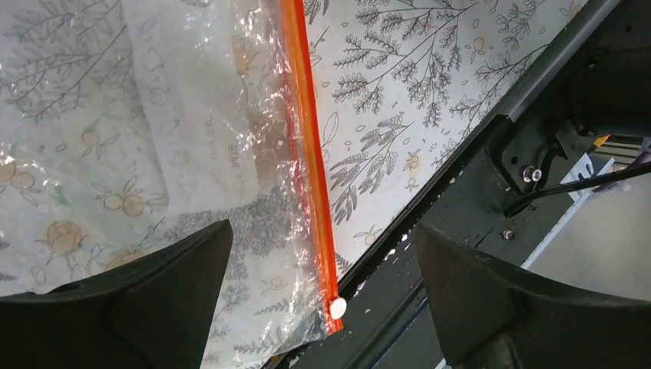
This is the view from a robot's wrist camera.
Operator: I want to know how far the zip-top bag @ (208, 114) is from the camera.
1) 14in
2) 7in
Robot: 2)
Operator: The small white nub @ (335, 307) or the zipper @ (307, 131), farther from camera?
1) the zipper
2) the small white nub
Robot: 2)
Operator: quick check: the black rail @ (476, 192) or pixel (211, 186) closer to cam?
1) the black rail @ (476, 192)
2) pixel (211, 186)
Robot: 2)
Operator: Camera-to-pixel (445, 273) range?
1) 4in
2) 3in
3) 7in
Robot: 1)
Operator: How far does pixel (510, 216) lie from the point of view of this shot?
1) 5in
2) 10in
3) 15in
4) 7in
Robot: 2)
